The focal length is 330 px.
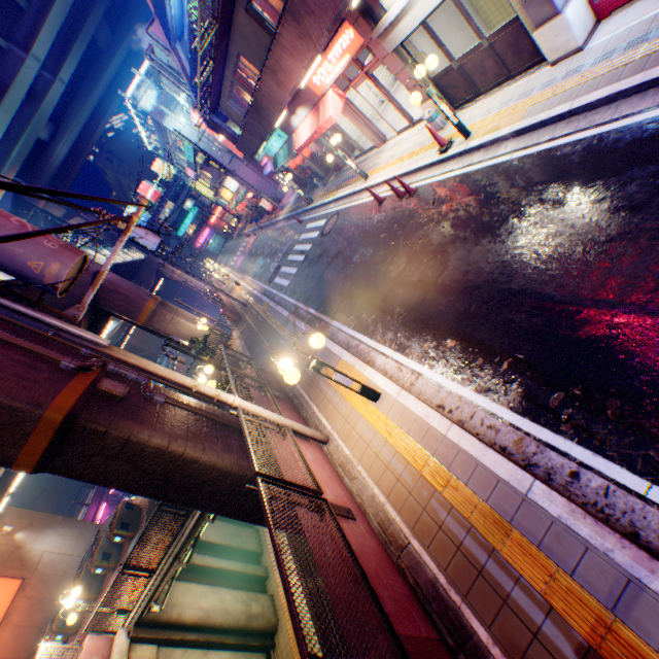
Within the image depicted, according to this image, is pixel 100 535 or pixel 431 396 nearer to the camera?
pixel 431 396

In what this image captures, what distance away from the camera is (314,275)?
14.5m

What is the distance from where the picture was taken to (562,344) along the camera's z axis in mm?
4523

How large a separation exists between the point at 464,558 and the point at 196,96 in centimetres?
2360

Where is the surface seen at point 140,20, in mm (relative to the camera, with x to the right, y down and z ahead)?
(-24909, -40791, 43438)

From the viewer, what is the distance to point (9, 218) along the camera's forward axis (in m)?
4.55

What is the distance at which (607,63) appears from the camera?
20.0 feet

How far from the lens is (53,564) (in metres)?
20.2

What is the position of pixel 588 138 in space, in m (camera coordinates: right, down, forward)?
(4.62, -3.41, 5.88)

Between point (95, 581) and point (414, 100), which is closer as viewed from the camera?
point (414, 100)

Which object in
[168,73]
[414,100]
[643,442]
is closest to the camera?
[643,442]

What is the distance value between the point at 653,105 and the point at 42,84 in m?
48.0

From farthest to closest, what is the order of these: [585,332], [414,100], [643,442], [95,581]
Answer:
[95,581] > [414,100] > [585,332] > [643,442]

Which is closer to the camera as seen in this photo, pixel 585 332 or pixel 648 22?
pixel 585 332

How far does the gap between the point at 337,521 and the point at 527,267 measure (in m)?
5.04

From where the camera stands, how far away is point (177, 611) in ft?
41.2

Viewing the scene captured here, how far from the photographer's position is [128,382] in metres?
8.60

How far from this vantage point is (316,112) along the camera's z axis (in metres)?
14.1

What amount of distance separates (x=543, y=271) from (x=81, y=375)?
963 cm

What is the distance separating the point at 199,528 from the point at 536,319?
13313 mm

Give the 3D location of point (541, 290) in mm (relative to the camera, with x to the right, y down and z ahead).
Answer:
(3329, -607, 5184)

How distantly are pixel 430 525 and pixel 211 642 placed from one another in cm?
1384

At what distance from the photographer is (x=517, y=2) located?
671 cm
